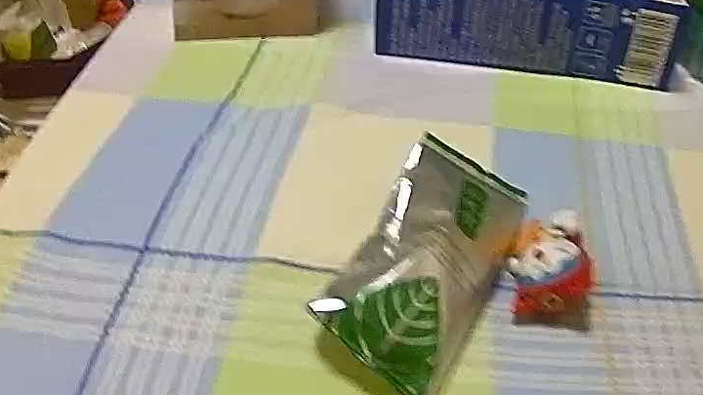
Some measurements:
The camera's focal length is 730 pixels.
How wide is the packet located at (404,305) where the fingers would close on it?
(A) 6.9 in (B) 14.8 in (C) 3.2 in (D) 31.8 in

C

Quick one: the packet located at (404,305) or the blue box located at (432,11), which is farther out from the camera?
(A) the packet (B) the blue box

B

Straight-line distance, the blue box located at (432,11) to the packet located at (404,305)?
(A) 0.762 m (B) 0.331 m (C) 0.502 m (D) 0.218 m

B

